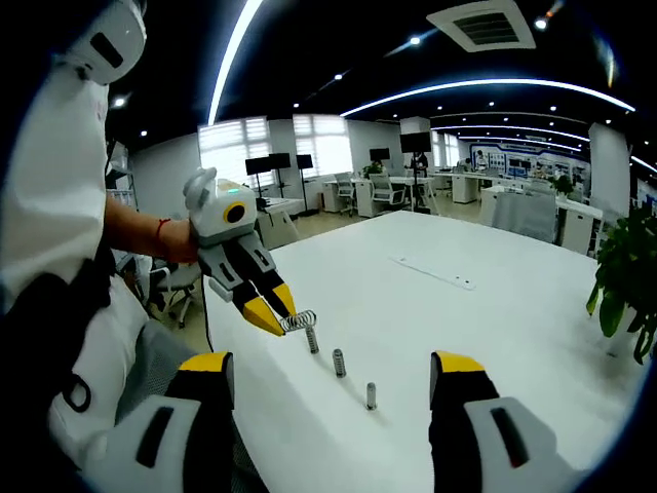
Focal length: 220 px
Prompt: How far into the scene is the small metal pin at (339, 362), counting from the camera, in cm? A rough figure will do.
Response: 31 cm or so.

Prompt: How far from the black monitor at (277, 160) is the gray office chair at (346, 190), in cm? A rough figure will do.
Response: Straight line: 167 cm.

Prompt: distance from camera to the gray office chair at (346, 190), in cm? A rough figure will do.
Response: That's 460 cm.

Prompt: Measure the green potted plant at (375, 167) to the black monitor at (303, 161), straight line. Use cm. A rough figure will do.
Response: I'd say 170 cm.

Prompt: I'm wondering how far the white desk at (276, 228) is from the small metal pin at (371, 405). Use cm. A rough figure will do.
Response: They're about 316 cm apart.

